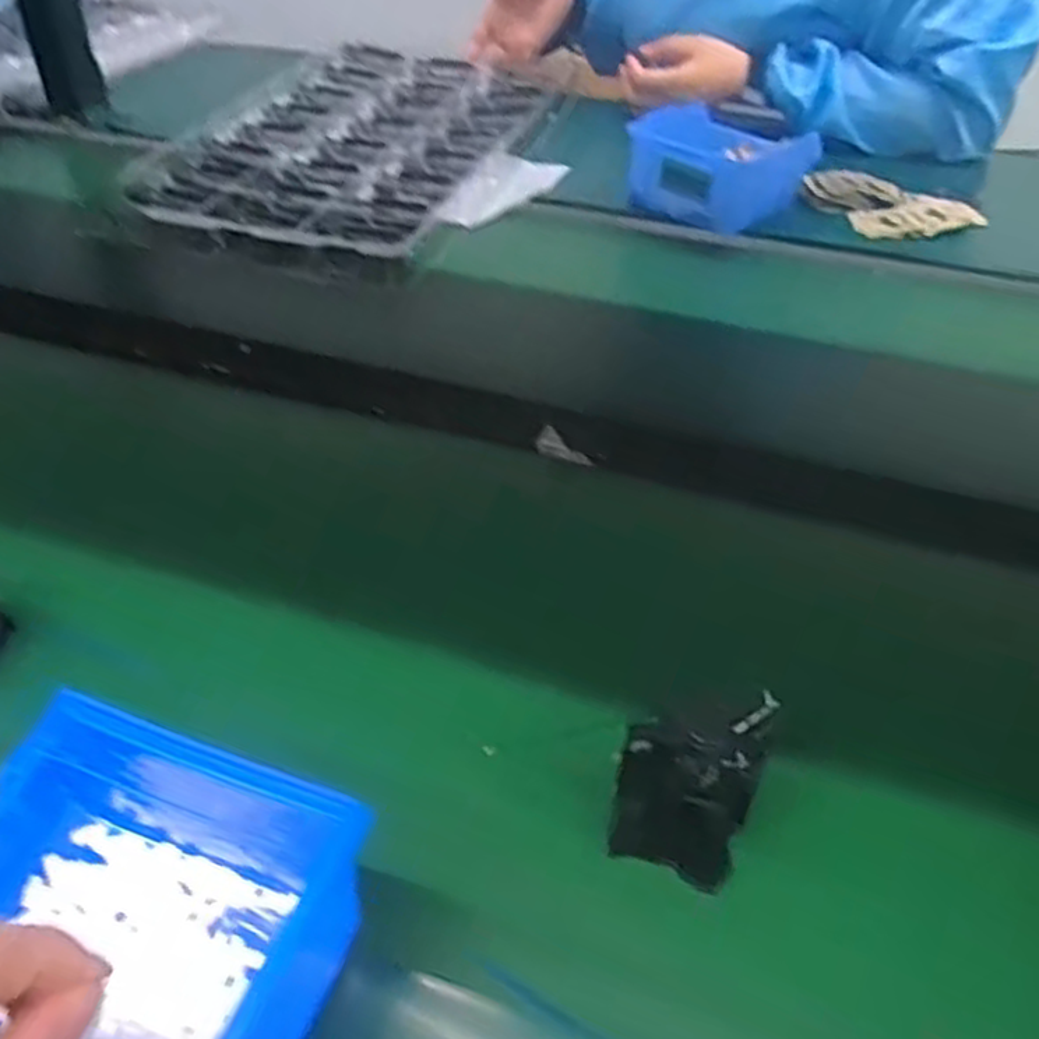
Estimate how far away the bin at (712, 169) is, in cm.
78.8
